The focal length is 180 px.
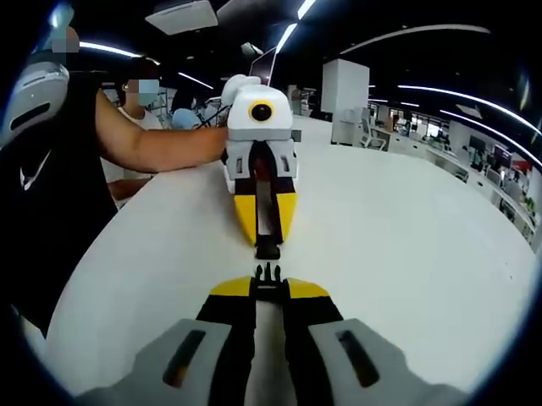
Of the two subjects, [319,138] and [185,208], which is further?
[319,138]

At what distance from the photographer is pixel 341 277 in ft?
0.45

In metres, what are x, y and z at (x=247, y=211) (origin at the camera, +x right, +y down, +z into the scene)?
(-0.023, 0.008, 0.182)

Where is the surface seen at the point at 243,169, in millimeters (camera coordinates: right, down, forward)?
(-31, -38, 203)

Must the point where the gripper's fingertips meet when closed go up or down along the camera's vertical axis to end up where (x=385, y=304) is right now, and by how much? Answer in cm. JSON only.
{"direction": "down", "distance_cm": 2.7}

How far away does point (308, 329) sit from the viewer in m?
0.06

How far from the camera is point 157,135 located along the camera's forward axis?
0.30 metres

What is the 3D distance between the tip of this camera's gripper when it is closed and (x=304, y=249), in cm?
4.6

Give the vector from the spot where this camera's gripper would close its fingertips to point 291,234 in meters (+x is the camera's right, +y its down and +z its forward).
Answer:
(0.011, -0.022, 0.060)

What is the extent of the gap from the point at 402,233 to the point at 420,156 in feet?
8.41

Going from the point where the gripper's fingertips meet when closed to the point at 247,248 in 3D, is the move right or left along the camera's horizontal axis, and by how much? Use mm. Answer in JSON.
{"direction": "left", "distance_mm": 33}

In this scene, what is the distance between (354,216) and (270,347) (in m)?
0.19

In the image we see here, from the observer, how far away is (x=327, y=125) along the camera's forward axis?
1944 mm

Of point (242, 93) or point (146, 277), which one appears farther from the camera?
point (242, 93)

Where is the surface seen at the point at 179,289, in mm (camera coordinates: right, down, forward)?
(-73, 70, 119)

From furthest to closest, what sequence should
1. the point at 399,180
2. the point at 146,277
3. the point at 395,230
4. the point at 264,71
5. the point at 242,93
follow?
the point at 264,71, the point at 399,180, the point at 395,230, the point at 242,93, the point at 146,277

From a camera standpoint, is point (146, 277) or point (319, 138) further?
point (319, 138)

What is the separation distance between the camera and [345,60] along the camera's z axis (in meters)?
3.30

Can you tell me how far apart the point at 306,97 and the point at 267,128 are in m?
5.97

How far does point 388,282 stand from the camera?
12.4 centimetres

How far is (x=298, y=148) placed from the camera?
549mm

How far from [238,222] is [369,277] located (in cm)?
15.1

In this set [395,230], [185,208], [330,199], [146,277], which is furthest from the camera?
[330,199]

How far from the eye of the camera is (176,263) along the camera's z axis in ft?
0.47

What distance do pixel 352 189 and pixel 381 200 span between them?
0.06 metres

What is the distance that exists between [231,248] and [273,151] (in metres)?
0.12

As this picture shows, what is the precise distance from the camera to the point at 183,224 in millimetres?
195
